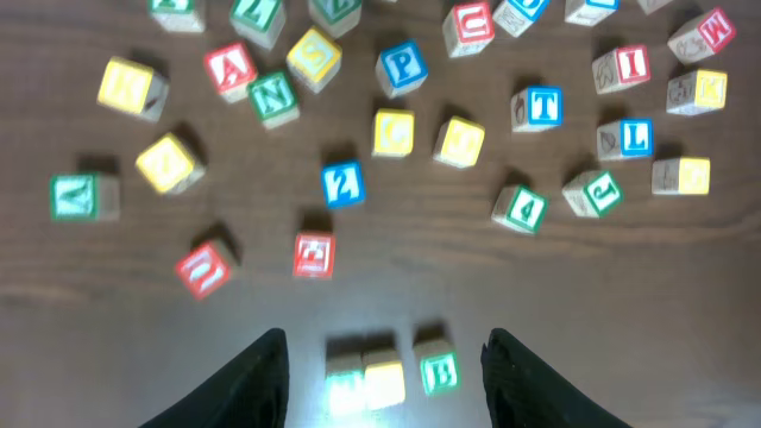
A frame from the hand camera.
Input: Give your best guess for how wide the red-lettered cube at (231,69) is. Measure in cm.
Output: 3.2 centimetres
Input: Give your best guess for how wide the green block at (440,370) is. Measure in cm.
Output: 3.0 centimetres
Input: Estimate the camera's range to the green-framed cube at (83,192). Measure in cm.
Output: 26.9 centimetres
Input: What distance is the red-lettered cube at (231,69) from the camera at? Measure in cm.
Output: 28.2 centimetres
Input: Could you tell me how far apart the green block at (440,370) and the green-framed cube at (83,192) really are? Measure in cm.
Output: 29.5 centimetres
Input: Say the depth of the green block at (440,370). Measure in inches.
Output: 12.2 inches
